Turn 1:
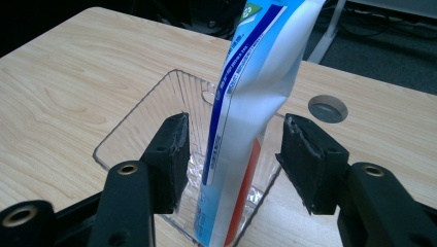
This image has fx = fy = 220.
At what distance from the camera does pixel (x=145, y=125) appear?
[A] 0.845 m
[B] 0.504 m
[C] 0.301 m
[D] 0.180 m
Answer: [D]
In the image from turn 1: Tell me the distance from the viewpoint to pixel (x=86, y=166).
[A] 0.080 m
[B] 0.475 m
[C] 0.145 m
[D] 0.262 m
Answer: [D]
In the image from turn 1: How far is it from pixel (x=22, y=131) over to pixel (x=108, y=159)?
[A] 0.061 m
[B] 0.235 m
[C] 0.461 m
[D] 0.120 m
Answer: [B]
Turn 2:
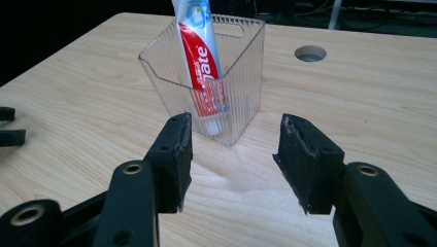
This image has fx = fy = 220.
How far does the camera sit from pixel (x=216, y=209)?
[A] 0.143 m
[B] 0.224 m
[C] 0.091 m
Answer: [B]
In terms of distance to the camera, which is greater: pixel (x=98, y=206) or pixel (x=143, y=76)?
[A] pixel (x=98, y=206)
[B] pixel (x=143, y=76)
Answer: [B]
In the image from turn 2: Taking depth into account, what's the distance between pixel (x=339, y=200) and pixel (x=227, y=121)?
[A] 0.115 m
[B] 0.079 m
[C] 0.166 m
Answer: [C]
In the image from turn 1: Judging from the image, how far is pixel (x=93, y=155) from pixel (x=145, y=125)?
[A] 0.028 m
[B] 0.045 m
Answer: [B]
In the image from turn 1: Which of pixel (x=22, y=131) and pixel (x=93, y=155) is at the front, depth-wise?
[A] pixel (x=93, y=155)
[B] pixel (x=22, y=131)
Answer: [A]
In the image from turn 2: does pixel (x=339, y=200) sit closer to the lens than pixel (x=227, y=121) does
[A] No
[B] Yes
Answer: [B]
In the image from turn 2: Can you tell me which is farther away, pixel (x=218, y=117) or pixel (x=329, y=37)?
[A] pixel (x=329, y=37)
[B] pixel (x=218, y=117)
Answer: [A]
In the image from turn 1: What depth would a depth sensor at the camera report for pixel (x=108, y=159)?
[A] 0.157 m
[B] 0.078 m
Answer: [A]
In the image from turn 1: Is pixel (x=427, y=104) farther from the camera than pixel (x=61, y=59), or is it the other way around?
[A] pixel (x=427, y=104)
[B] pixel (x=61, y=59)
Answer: [B]
